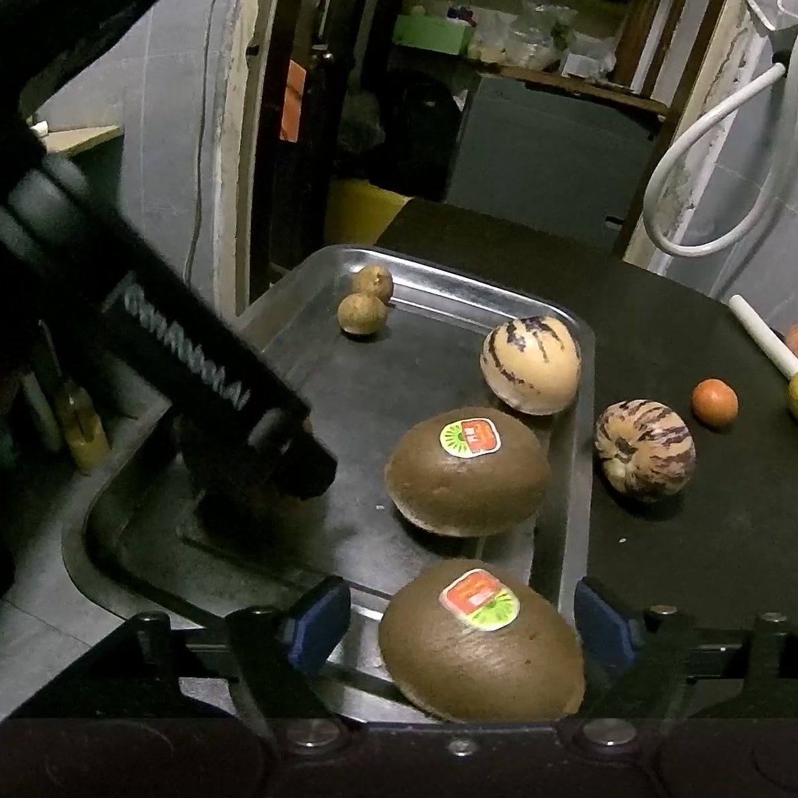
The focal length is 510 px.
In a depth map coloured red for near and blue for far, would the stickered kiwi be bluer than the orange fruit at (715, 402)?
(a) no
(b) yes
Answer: (a)
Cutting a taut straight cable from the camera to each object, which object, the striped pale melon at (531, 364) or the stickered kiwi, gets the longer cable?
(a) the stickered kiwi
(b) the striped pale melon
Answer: (b)
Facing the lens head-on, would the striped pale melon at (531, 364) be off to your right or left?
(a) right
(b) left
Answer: (b)
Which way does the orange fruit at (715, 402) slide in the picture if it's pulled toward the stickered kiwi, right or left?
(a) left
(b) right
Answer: (a)
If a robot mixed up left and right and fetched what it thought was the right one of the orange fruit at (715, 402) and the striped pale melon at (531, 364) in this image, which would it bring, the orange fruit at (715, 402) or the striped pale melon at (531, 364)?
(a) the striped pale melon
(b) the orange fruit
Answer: (a)
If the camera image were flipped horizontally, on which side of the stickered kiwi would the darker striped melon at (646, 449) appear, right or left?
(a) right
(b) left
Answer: (b)
